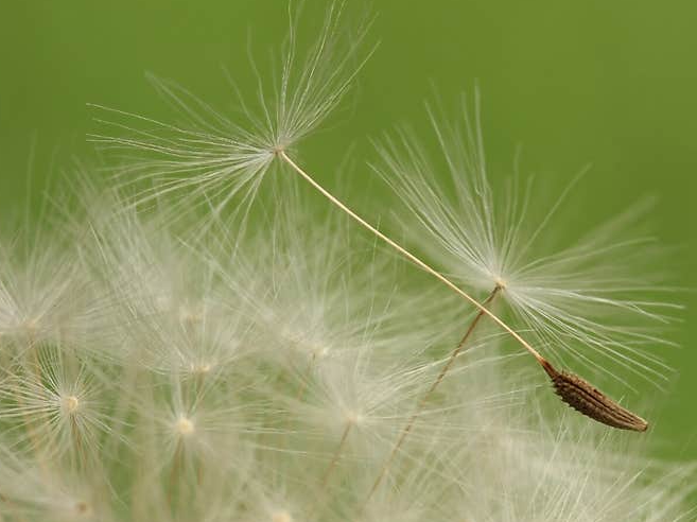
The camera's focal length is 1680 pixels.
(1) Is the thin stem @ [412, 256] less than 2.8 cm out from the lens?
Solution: no
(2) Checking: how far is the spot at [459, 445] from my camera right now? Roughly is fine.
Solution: 6 cm
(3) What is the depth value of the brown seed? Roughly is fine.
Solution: 5 cm
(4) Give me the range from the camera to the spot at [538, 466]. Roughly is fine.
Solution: 6 cm
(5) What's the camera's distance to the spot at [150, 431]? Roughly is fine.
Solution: 6 cm
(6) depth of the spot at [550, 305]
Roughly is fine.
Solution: 6 cm
